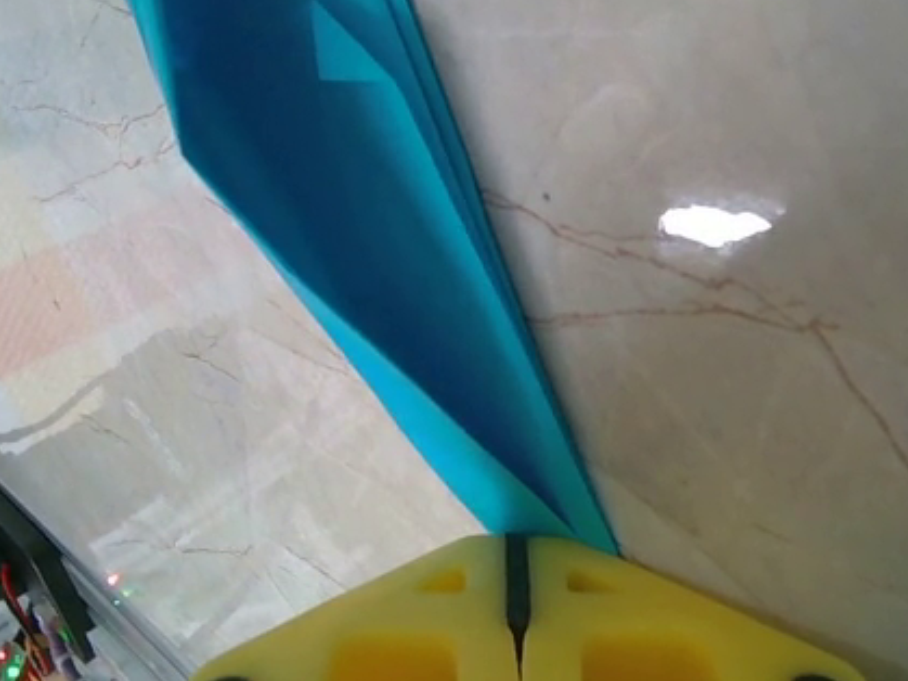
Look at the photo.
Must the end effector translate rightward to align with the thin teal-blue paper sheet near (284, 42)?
No.
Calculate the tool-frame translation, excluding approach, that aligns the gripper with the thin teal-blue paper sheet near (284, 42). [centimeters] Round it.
left: 2 / up: 6
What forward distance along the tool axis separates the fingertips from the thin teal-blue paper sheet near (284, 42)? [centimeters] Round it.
1
